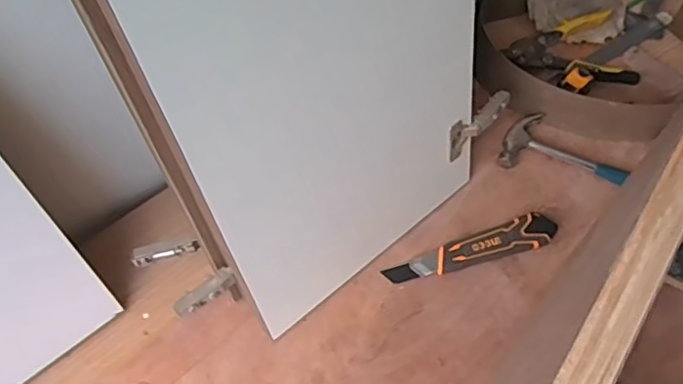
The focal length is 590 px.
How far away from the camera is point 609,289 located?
10.05 inches

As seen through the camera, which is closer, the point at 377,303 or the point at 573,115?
the point at 377,303

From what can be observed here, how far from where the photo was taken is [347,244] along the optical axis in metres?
0.745

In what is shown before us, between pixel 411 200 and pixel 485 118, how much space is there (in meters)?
0.139

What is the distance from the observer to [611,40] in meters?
0.958

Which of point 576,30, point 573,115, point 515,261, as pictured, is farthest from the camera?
point 576,30

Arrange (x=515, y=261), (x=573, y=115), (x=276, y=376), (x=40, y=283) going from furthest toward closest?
1. (x=573, y=115)
2. (x=515, y=261)
3. (x=276, y=376)
4. (x=40, y=283)

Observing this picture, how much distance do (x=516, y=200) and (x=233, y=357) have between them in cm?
42.2

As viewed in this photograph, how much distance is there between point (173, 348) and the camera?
688 millimetres

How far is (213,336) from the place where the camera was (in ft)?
2.285

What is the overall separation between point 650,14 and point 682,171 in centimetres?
84.0

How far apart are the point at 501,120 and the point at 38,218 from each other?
2.037 ft

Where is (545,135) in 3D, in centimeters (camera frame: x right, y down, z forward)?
(29.9, -8.2, 86.5)

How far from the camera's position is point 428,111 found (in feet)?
2.313

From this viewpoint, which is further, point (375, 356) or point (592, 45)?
point (592, 45)

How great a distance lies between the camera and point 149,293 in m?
0.731

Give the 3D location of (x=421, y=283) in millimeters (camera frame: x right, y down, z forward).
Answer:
(99, 113, 734)

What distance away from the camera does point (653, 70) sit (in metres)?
0.926

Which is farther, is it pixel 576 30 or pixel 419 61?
pixel 576 30

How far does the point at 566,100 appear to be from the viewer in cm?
81.4

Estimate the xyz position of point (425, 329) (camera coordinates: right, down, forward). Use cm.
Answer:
(10.1, 16.6, 71.0)

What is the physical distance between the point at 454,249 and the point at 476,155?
170mm

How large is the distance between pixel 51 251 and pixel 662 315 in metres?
0.715
